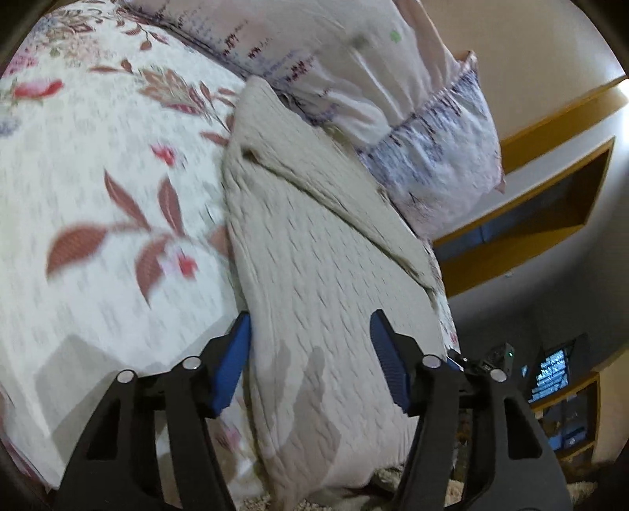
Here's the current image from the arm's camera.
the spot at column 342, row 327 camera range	183 millimetres.
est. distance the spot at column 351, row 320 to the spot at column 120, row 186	191 millimetres.
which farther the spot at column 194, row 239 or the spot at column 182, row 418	The spot at column 194, row 239.
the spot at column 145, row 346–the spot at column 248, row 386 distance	56 millimetres.
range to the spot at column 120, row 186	92 millimetres.
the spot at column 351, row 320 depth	197 millimetres.
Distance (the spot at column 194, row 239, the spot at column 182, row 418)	95 millimetres.
